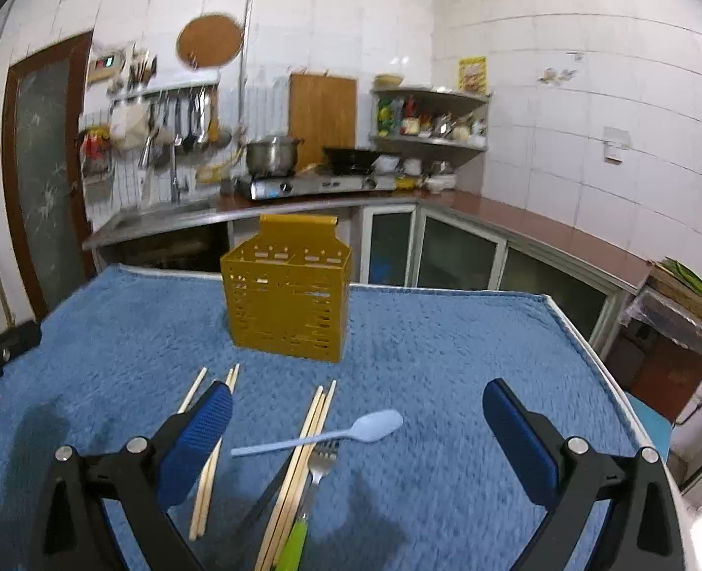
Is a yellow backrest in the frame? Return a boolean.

False

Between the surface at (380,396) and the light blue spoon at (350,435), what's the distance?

Roughly 6.6cm in a straight line.

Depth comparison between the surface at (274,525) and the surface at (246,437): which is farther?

I'd go with the surface at (246,437).

